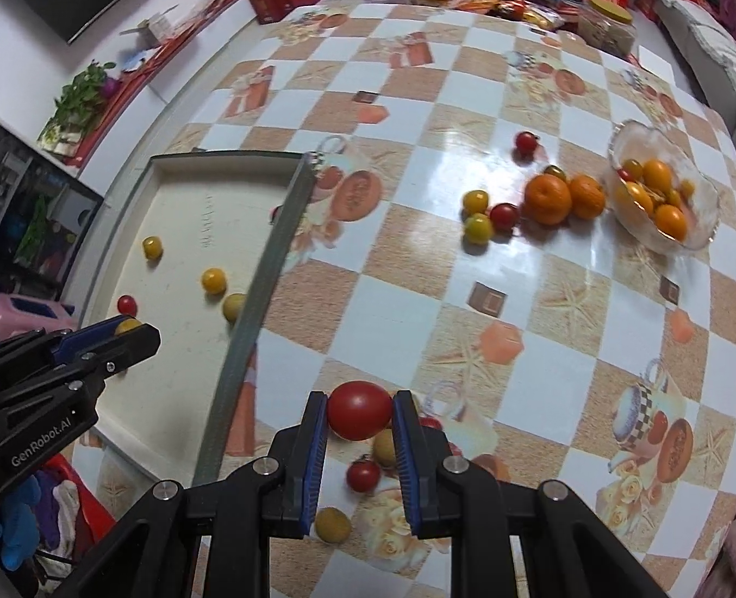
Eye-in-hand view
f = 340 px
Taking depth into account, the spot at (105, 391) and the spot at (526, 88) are 21.9 inches apart.
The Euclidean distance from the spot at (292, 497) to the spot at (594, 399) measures 8.7 inches.
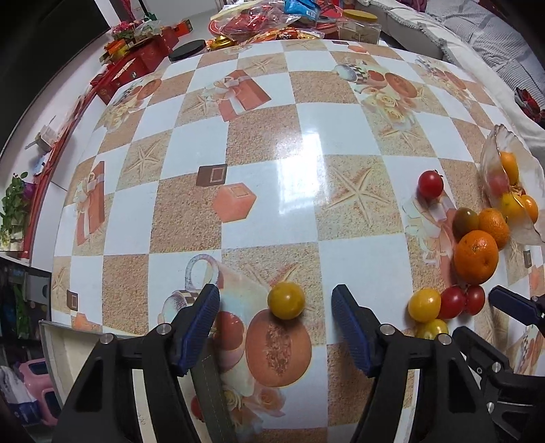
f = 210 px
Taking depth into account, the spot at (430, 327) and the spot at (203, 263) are 6.1 inches apart.
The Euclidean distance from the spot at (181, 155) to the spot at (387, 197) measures 6.9 inches.
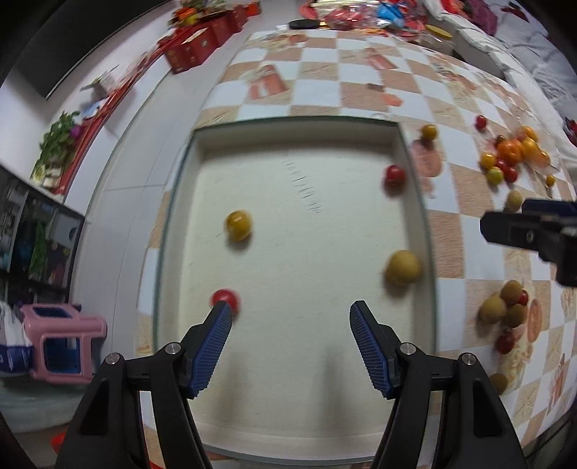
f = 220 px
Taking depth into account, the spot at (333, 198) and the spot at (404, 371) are 6.0 inches apart.
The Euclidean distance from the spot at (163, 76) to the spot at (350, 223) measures 80.0 inches.
